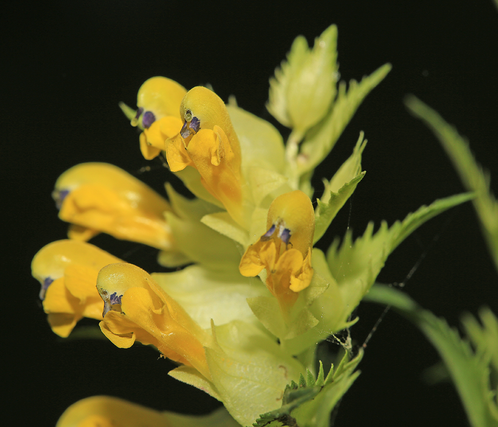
Is the flower tube near (208, 148)'s width bigger than 2 cm? (Y/N) -> N
What depth does the camera see the green leaf near (376, 250) at? I need it in centimetres. -> 8.4
How far off is the flower tube near (208, 148) from whoever took this picture? I need it in centimetres. -> 8.1
